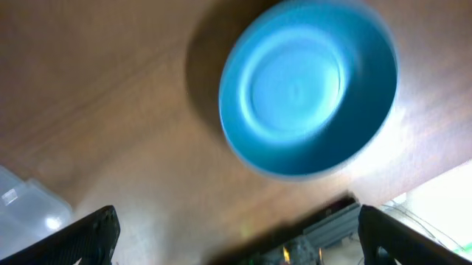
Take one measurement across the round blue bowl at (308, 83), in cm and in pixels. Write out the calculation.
Real size ≈ 19.8 cm
Opposite edges: (220, 83), (394, 95)
Size in pixels = √((394 - 220)² + (95 - 83)²) = 174 px
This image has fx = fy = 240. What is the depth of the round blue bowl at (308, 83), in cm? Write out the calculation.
Depth = focal length · real size / size in pixels = 240 · 19.8 / 174 = 27.3 cm
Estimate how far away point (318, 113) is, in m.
0.316
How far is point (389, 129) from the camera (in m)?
0.347
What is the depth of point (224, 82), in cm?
26.8
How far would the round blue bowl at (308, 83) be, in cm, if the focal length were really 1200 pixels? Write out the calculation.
Depth = focal length · real size / size in pixels = 1200 · 19.8 / 174 = 136.6 cm
